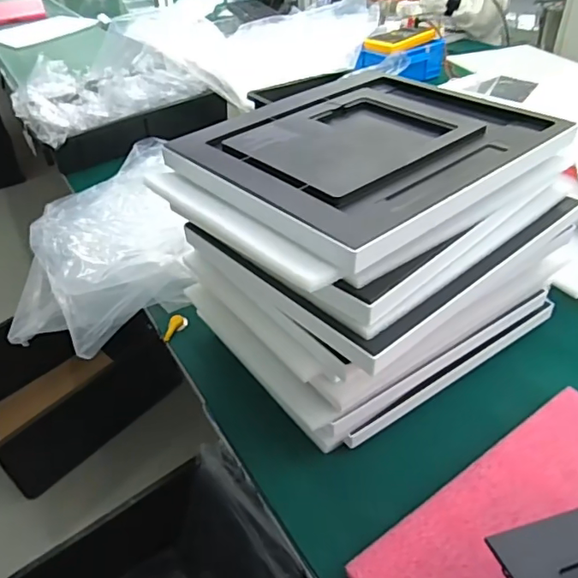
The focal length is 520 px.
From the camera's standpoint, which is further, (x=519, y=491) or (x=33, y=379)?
(x=33, y=379)

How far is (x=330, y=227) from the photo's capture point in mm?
375

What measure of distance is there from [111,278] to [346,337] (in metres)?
0.443

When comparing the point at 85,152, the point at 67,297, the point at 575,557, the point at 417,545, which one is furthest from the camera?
the point at 85,152

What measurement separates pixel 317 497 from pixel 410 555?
95mm

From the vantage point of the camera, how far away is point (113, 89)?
3.641ft

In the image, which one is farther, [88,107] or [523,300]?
[88,107]

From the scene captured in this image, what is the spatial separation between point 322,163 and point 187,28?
904 mm

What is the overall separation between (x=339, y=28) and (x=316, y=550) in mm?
1170

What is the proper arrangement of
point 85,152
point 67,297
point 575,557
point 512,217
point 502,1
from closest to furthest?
point 575,557, point 512,217, point 67,297, point 85,152, point 502,1

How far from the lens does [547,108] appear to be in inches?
30.38

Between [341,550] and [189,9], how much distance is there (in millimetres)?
1172

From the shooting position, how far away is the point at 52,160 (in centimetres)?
103.0

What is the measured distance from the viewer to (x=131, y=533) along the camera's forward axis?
1.372 m

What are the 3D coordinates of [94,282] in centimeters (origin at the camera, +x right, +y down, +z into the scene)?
(-27.5, -1.0, 71.6)

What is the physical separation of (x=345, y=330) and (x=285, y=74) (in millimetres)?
896

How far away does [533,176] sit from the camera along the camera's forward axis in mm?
495

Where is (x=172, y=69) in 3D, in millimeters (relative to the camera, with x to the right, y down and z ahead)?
(-266, -495, 1159)

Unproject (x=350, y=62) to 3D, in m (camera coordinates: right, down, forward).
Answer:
(0.133, -0.506, 1.176)

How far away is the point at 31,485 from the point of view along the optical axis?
130.0 centimetres

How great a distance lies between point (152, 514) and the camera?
135.1 cm

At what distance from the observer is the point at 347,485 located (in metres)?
0.493
